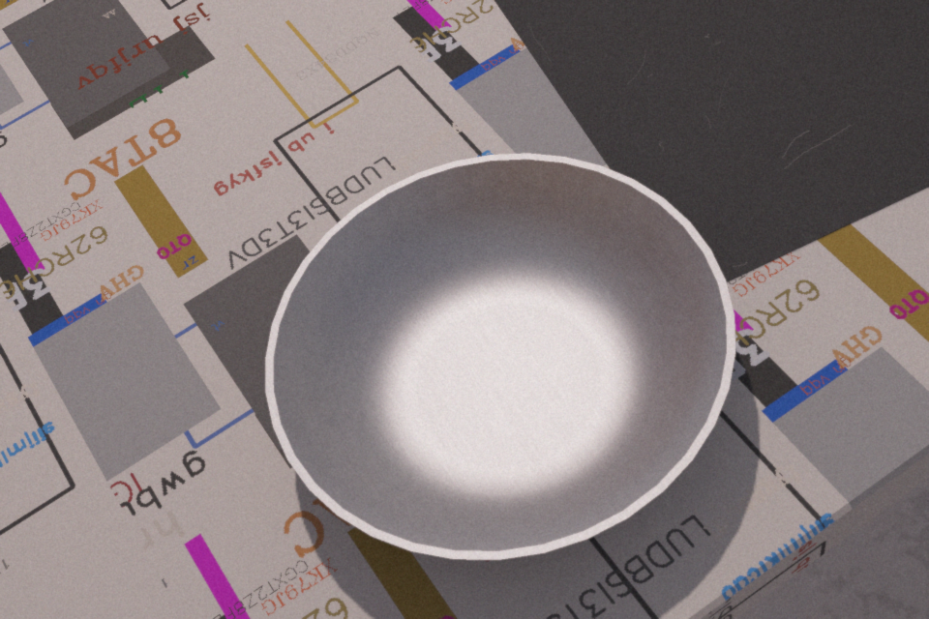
farther from camera: the bowl at (500,356) than the spot at (121,212)? (Y/N)
Answer:
N
Length of the straight line joining the bowl at (500,356) and the spot at (411,7)?
Answer:
Roughly 20.9 cm in a straight line.
From where this photo was taken, how far away is the spot at (618,326)?
Answer:
I'd say 52.0 cm.
